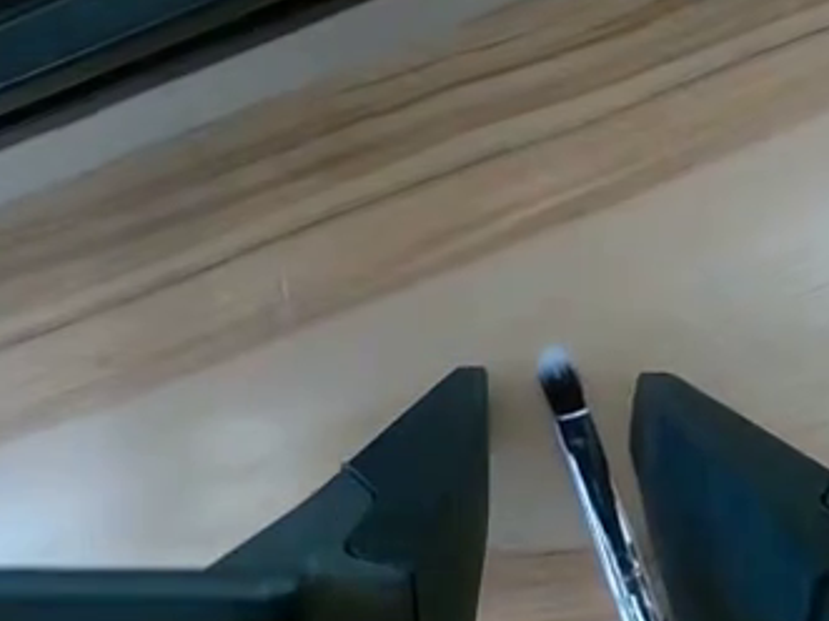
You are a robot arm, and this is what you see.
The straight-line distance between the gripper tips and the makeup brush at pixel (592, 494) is 1.1 centimeters.
